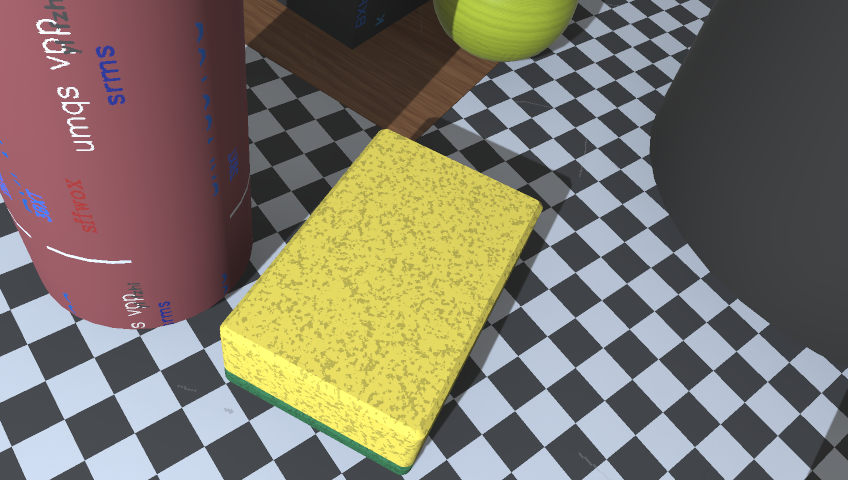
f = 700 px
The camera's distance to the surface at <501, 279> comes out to 22.9 cm.
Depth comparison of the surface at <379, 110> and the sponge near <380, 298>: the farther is the surface at <379, 110>.
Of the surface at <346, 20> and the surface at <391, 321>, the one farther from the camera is the surface at <346, 20>.
